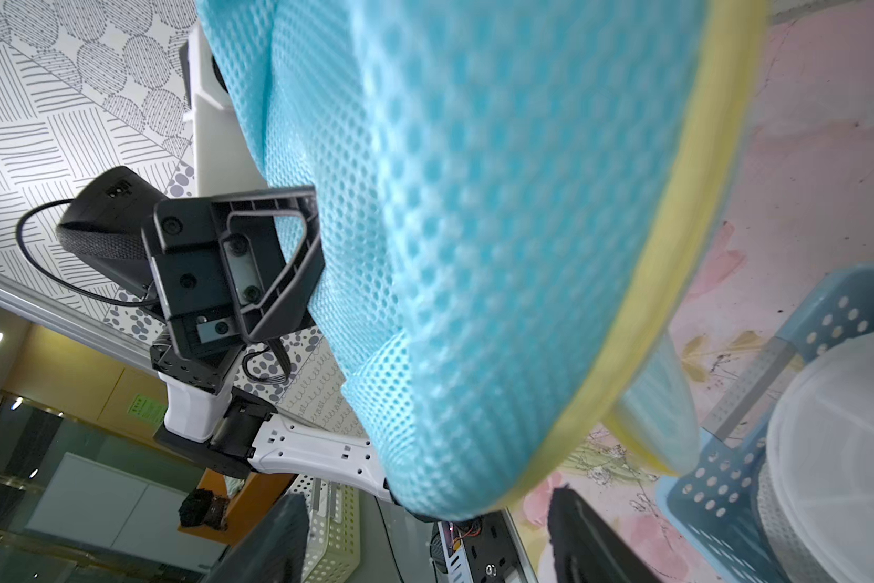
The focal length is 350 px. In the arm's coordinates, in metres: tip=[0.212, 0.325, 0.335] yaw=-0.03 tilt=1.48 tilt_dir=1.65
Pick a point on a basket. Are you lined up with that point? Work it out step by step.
Basket: pixel (707, 520)
Going straight down, the gripper lands: below the picture
Gap right in the picture ≈ 0.001 m
Gap up in the picture ≈ 0.092 m
Picture right, in the arm's axes = (cos(yaw), sin(yaw)) = (cos(-0.03), sin(-0.03)) = (1.000, -0.030)
Picture up, in the arm's axes = (-sin(yaw), cos(yaw)) = (0.030, 1.000)
Move = gap right × picture right + gap up × picture up = 0.001 × (1.000, -0.030) + 0.092 × (0.030, 1.000) = (0.004, 0.092) m
Target = tip + move = (0.212, 0.325) + (0.004, 0.092) = (0.216, 0.417) m
Distance to move = √(0.004² + 0.092²) = 0.092 m
Lined up (within 0.02 m)? 0.092 ≥ 0.02, so no
